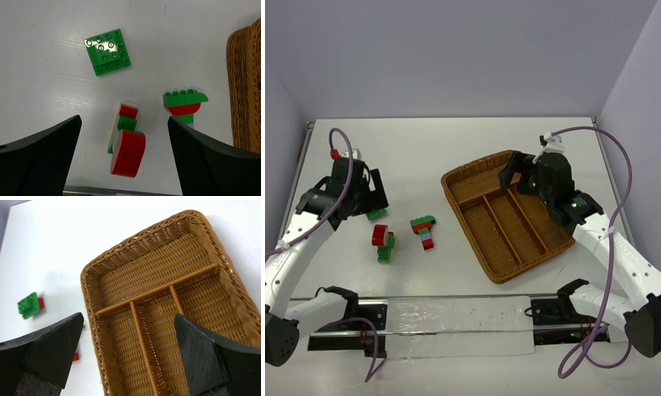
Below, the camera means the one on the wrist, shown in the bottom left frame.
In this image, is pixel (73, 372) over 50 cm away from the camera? nope
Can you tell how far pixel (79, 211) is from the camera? 51.0 cm
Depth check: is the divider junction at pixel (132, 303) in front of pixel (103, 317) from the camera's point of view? yep
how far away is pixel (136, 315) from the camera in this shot 31.3 cm
